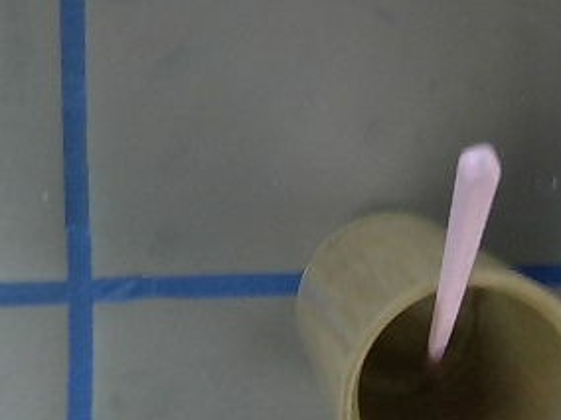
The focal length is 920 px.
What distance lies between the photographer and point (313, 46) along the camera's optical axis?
0.386 m

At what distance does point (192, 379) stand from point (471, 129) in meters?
0.161

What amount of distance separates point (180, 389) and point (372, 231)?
4.38 inches

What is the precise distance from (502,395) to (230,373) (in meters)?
0.119

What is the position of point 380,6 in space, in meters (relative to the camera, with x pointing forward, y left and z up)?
(0.386, -0.043, 0.087)

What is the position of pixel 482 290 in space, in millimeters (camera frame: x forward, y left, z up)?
(361, -79, -32)

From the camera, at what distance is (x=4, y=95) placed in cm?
37.9

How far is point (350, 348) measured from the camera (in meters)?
0.277

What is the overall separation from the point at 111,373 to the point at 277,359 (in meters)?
0.070

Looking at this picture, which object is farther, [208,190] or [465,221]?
[208,190]

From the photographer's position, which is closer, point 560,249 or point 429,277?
point 429,277

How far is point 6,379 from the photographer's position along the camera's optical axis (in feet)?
1.294

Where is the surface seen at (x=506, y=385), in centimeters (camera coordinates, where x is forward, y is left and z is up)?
(34.4, -8.4, -6.5)

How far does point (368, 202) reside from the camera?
397mm

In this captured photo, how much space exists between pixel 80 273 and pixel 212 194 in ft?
0.209

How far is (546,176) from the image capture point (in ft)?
1.316

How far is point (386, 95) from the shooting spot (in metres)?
0.391

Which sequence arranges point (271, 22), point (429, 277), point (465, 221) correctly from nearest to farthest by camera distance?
point (465, 221), point (429, 277), point (271, 22)

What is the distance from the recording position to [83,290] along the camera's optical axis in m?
0.392

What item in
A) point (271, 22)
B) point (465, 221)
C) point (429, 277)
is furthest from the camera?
point (271, 22)

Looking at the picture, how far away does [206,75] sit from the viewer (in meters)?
0.384

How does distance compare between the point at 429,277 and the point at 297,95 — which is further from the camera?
the point at 297,95

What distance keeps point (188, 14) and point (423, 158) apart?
11.8 cm
